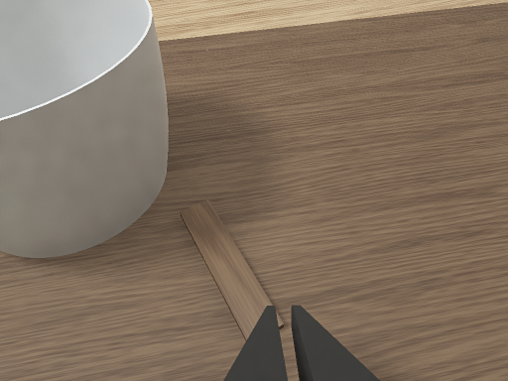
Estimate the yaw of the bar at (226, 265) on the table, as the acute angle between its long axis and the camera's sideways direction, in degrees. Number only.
61
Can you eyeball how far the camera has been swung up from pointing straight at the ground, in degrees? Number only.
41
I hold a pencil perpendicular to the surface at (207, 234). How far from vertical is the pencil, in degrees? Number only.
0
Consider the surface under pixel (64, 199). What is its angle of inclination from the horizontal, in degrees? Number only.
82
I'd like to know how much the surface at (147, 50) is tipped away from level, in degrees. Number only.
89
